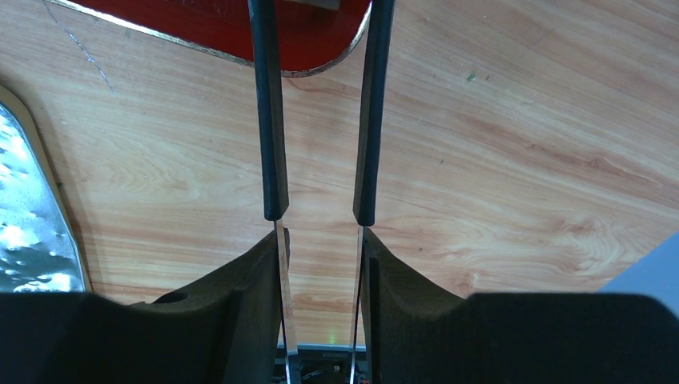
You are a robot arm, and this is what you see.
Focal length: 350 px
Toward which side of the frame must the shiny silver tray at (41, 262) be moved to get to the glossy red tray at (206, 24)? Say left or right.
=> right
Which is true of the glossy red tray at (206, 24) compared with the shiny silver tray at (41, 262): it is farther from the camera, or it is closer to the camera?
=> closer
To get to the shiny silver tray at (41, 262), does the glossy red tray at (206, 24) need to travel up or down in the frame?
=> down
